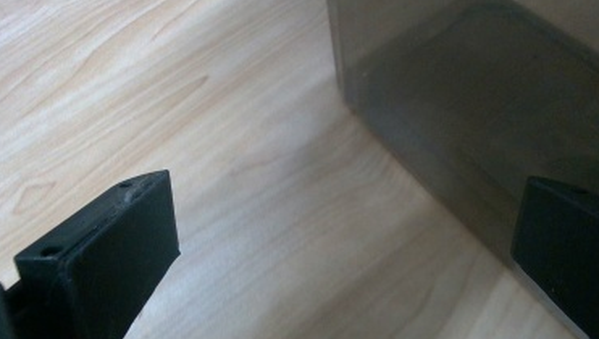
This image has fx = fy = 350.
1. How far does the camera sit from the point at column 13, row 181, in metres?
Around 0.176 metres.
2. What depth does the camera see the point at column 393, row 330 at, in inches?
I'd say 5.2 inches.
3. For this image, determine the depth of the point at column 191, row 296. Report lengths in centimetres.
14.5 centimetres from the camera.
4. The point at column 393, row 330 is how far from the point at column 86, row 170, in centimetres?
I get 15.9 centimetres.
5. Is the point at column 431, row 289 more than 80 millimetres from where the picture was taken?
yes
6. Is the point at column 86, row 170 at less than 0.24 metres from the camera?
yes
